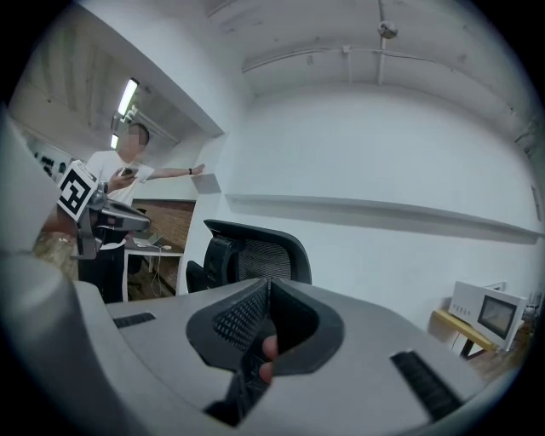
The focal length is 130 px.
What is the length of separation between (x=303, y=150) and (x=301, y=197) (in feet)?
1.440

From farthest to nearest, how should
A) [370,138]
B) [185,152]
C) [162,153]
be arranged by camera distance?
[162,153]
[185,152]
[370,138]

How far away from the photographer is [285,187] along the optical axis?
1018 mm

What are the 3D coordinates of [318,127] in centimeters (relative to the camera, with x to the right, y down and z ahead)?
(43.9, -84.5, 103.6)

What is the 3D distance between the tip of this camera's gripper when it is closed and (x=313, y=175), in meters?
0.981

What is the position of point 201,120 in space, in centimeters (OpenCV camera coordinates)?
(-76.4, -103.4, 108.9)

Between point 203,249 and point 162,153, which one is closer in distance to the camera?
point 203,249

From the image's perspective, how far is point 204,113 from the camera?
99.3 centimetres

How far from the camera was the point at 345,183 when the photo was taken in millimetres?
851

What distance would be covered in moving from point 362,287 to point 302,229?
639mm

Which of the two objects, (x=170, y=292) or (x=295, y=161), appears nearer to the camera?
(x=295, y=161)

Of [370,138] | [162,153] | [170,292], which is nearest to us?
[370,138]

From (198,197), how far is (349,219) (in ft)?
5.083

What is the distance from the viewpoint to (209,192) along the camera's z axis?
132.4 cm

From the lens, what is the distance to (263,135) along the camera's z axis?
1.258m

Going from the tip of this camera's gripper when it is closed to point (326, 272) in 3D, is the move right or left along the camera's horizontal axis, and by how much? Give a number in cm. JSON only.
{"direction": "right", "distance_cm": 41.2}

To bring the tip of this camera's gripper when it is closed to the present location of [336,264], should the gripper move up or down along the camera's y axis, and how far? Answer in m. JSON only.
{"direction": "down", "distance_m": 0.303}

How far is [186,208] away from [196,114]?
4.426 ft

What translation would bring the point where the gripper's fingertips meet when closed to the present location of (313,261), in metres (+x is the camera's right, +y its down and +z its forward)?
(0.324, 0.289, 0.826)

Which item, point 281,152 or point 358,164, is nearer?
point 358,164

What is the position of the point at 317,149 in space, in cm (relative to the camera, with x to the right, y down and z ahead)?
(38.1, -57.1, 99.1)

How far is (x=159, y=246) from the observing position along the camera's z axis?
50.24 inches

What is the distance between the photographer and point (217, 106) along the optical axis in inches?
42.61

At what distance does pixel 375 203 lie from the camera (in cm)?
76.5

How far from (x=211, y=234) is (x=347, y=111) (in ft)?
6.014

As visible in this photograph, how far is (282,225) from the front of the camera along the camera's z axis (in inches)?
43.19

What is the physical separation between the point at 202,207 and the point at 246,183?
1.937 ft
